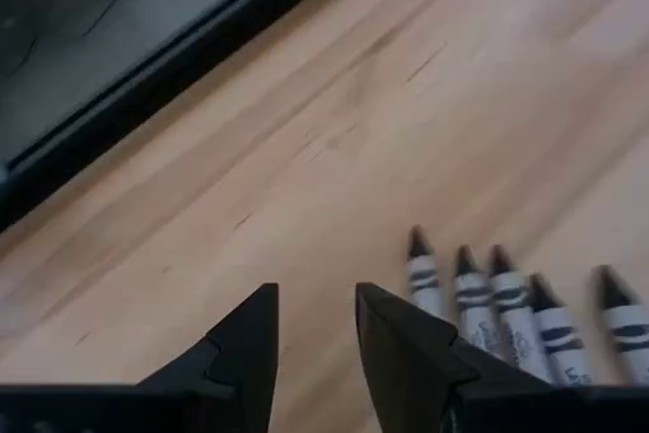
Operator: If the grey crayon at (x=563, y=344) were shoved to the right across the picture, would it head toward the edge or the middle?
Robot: the edge
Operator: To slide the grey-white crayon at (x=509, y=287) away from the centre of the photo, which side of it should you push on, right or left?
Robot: left
